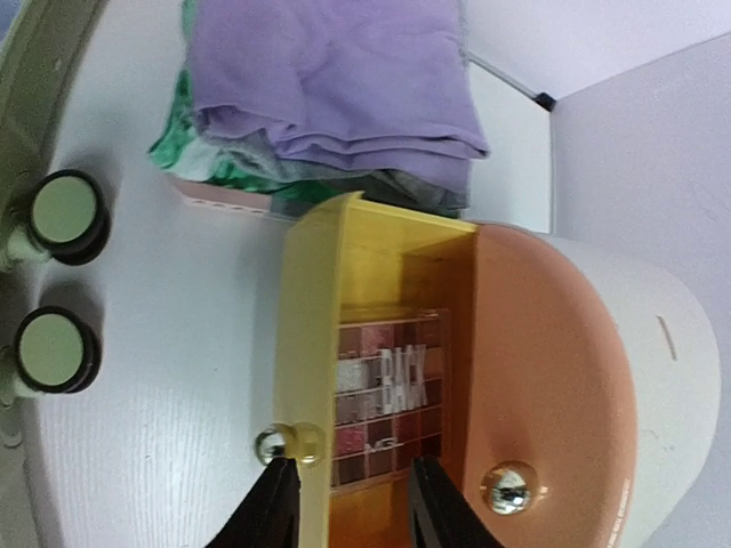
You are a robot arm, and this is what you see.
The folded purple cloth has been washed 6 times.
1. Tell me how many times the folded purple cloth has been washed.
6 times
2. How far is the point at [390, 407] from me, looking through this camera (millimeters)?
~223 millimeters.
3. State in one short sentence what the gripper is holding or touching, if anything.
The gripper does not appear to be holding anything.
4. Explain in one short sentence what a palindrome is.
A palindrome is a word or phrase that reads the same forwards and backwards.
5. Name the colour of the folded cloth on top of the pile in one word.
Purple
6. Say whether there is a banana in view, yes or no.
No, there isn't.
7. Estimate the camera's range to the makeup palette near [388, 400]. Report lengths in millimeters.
~223 millimeters.
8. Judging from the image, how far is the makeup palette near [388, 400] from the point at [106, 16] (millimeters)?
~390 millimeters.
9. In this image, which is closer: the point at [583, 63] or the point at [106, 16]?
The point at [106, 16].
